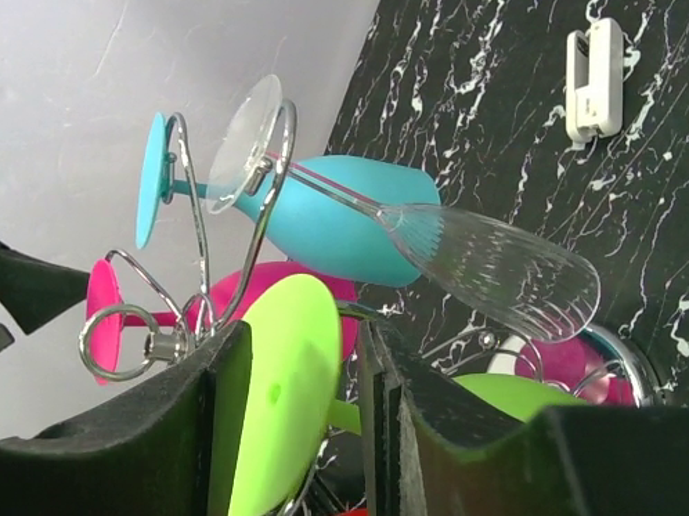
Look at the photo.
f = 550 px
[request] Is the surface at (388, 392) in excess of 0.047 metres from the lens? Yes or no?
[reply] Yes.
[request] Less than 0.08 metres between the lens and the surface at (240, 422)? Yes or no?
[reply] No.
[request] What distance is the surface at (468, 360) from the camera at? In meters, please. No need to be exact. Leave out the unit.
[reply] 0.52
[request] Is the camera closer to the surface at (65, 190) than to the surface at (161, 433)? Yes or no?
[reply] No.
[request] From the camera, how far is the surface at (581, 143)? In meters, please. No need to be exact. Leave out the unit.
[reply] 0.48
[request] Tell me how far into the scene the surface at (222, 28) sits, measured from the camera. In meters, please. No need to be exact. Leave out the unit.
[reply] 0.73
